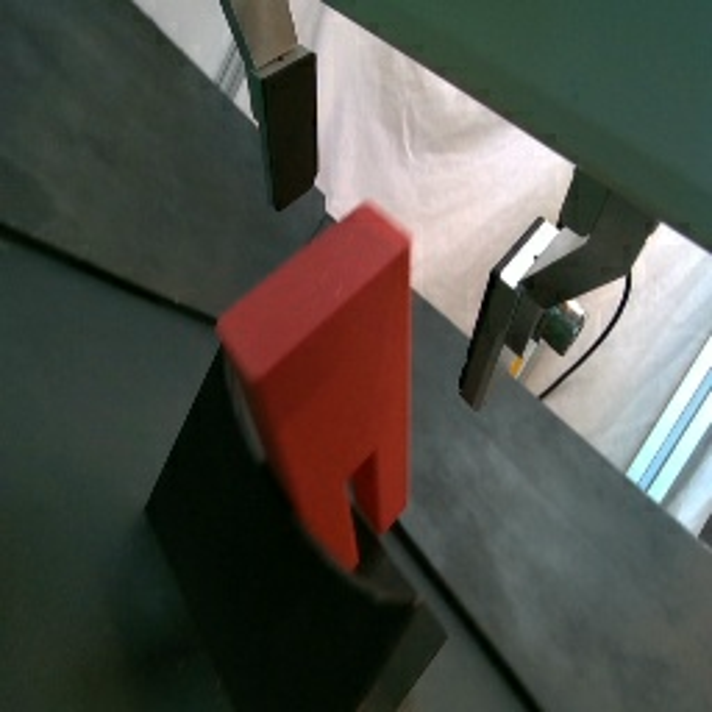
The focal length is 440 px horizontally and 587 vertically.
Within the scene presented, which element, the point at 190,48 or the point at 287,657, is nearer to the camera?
the point at 287,657

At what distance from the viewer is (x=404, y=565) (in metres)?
0.35

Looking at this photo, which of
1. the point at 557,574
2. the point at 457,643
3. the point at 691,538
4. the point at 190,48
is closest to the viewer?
the point at 457,643

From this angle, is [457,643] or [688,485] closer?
[457,643]

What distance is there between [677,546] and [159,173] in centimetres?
53.3

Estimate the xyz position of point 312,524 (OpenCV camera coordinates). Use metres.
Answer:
(-0.015, 0.053, 0.185)

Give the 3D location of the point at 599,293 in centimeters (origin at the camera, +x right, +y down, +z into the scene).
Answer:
(32.0, -6.3, 55.0)

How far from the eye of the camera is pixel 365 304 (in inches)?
5.54

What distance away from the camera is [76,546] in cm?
17.0

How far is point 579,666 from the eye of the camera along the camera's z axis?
32.0 centimetres

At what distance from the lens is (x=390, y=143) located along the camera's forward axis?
2.536 ft

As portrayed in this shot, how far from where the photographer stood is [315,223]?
2.073 ft

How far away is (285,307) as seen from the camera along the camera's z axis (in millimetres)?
134

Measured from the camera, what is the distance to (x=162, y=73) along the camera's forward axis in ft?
1.40

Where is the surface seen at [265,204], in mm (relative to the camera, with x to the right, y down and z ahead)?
(-102, -144, 541)

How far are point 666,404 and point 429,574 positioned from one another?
32.9 cm

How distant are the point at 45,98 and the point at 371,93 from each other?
59.5cm

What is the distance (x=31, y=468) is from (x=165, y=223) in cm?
26.9

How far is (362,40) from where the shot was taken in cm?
82.8

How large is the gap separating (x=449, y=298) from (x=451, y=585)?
0.34 m

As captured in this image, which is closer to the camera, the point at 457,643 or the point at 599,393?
the point at 457,643

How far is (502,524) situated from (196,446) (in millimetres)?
286

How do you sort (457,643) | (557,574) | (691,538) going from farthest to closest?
(691,538) > (557,574) > (457,643)
